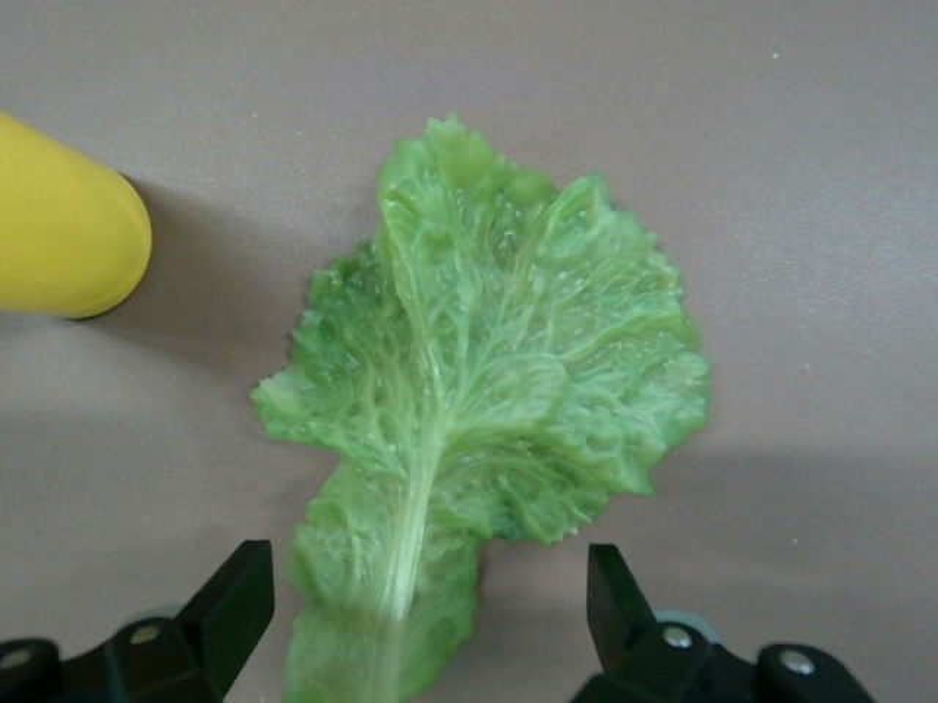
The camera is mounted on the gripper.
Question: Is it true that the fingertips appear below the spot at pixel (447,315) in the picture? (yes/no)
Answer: Yes.

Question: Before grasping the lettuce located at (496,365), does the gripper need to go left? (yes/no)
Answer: no

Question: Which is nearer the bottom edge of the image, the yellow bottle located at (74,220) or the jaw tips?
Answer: The jaw tips are nearer the bottom of the image than the yellow bottle located at (74,220).

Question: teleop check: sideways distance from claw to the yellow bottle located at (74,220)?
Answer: 8.7 centimetres to the left, roughly.

